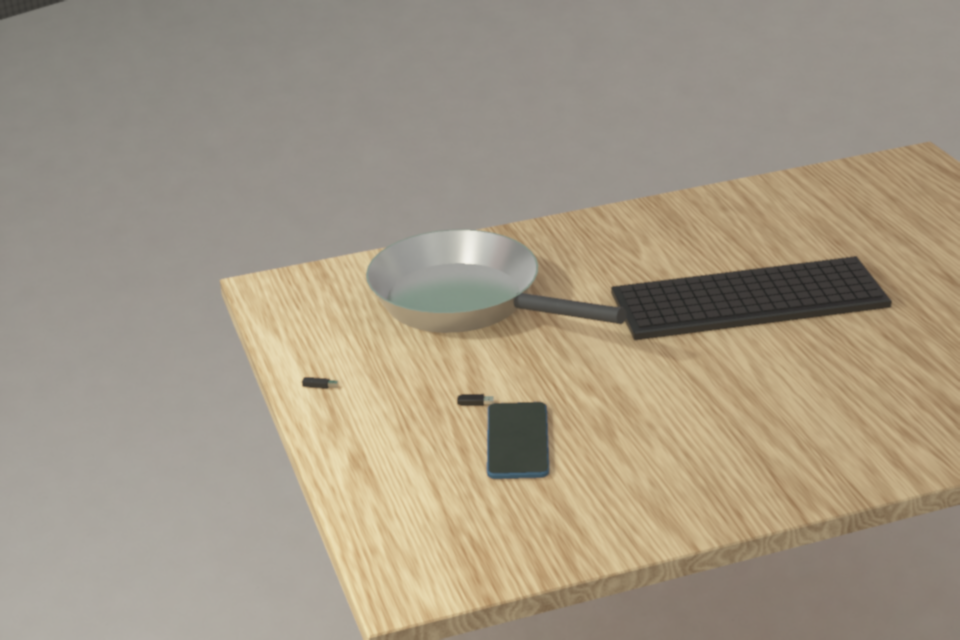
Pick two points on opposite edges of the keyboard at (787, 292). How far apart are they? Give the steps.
True size ≈ 35.2 cm
Edge pixels: (626, 313), (876, 281)
Size in the image = √((876 - 626)² + (313 - 281)²) = 252 px
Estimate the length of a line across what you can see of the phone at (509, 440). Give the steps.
True size ≈ 7.2 cm
Edge pixels: (487, 440), (547, 440)
Size in the image = 547 - 487 = 60 px
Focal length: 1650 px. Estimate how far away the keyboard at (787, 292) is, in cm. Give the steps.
Depth = focal length · true size / size in the image = 1650 · 35.2 / 252 = 230.5 cm
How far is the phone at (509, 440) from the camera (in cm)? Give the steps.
Depth = focal length · true size / size in the image = 1650 · 7.2 / 60 = 198.0 cm
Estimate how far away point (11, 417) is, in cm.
325.4
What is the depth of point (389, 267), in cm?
234.4
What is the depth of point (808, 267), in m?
2.304
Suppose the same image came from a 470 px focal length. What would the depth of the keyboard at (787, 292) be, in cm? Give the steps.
Depth = focal length · true size / size in the image = 470 · 35.2 / 252 = 65.7 cm
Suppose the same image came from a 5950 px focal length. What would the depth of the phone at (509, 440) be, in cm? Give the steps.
Depth = focal length · true size / size in the image = 5950 · 7.2 / 60 = 714.0 cm
